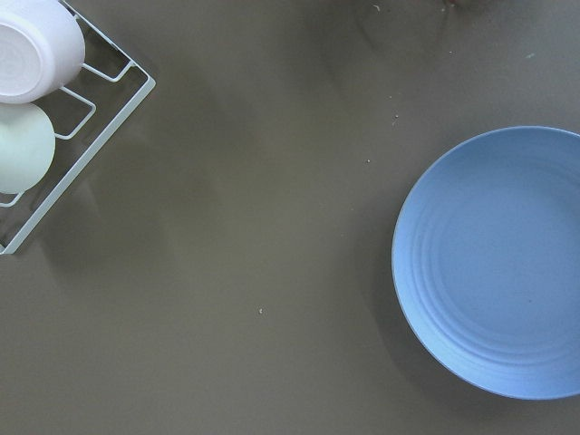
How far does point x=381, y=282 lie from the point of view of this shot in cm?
The range from the camera to point x=381, y=282 is 39 cm.
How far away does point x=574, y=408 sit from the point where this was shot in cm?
From the lens, point x=574, y=408 is about 36 cm away.
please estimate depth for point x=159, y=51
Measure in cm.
The camera sees point x=159, y=51 at a depth of 42 cm.
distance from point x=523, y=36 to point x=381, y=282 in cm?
The real-world distance between point x=523, y=36 and point x=381, y=282 is approximately 26 cm.
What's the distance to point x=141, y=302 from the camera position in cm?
From the viewpoint of this photo, point x=141, y=302 is 41 cm away.
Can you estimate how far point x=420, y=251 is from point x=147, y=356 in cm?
A string stretched from point x=147, y=356 to point x=420, y=251 would measure 27 cm.
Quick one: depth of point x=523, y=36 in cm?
The z-distance from the camera to point x=523, y=36 is 39 cm.
